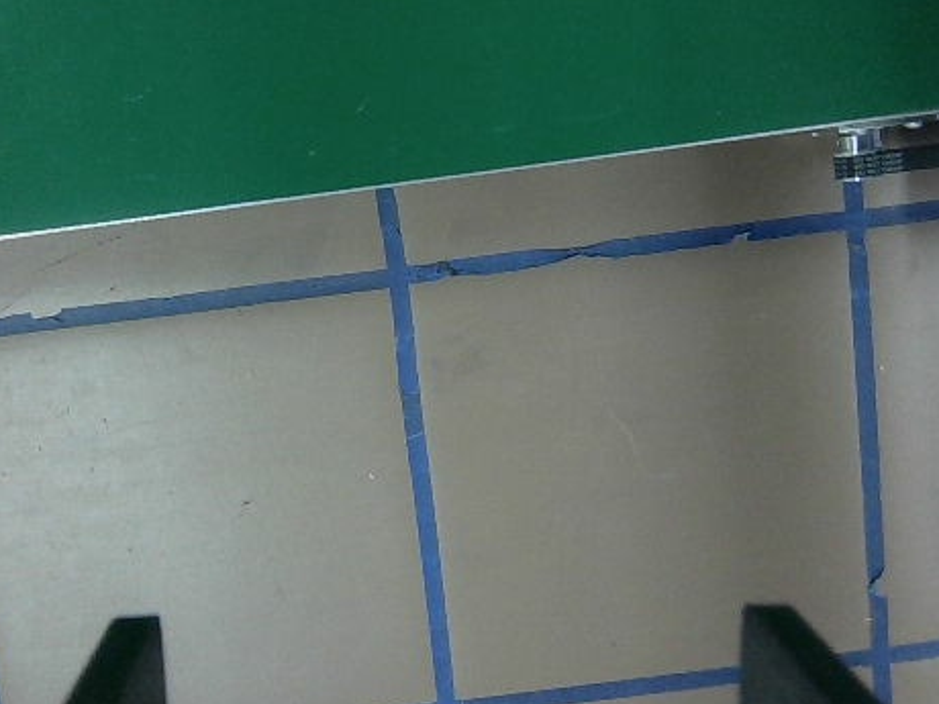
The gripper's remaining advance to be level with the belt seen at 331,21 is 0.265m.
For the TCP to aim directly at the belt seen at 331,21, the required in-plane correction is 0.032m left and 0.144m up.
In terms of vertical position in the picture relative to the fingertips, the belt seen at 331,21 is further up.
